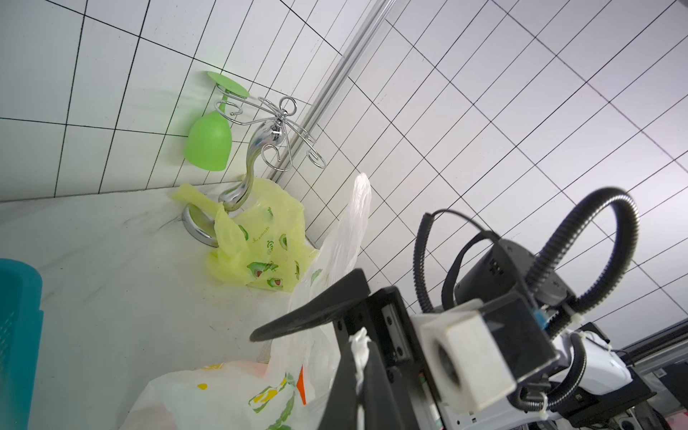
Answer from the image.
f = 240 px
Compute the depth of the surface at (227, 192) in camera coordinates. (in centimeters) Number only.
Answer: 54.8
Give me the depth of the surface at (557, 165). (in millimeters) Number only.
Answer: 546
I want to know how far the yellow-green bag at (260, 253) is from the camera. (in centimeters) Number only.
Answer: 53.1
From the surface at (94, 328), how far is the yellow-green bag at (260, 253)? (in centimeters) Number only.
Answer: 25.9
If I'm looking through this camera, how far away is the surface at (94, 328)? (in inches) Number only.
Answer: 13.4
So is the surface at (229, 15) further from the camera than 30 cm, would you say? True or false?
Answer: true
